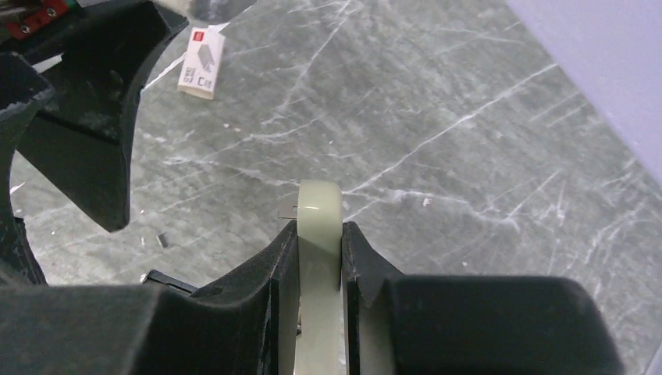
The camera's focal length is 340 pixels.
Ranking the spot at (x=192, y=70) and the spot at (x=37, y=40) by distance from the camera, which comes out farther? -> the spot at (x=192, y=70)
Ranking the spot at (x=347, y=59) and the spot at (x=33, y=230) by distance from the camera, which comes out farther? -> the spot at (x=347, y=59)
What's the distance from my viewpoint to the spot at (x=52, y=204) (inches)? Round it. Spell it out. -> ten inches
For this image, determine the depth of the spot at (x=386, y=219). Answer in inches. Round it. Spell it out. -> thirteen inches
